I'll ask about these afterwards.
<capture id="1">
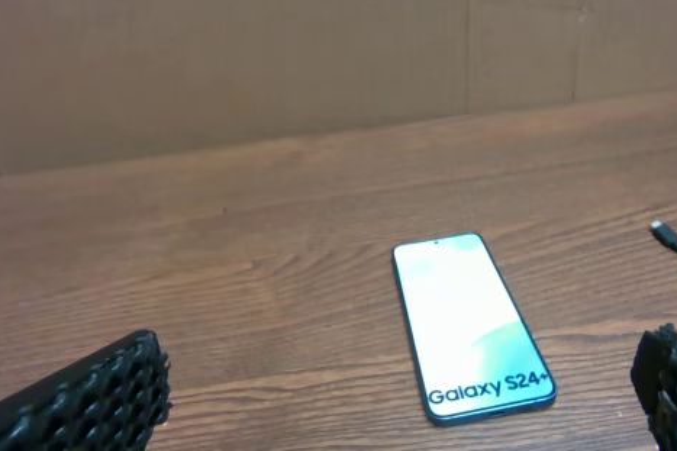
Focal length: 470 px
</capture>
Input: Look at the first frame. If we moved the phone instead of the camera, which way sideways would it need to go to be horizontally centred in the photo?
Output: left
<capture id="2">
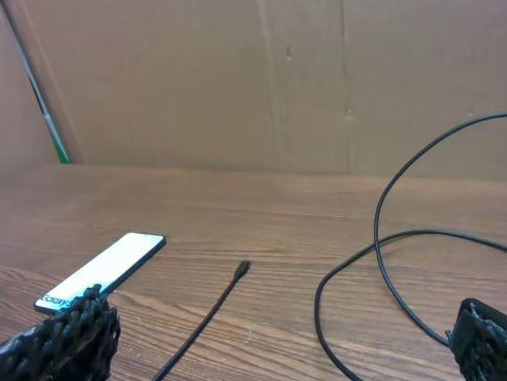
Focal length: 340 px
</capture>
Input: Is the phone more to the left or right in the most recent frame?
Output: left
